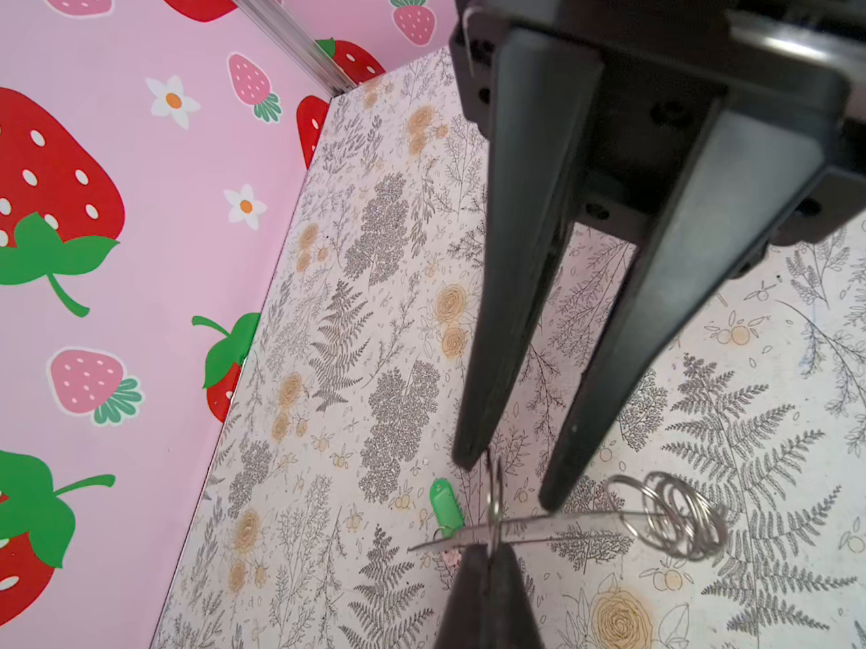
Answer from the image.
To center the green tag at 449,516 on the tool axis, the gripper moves 0.03 m to the left and 0.23 m down.
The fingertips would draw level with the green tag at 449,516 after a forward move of 0.21 m.
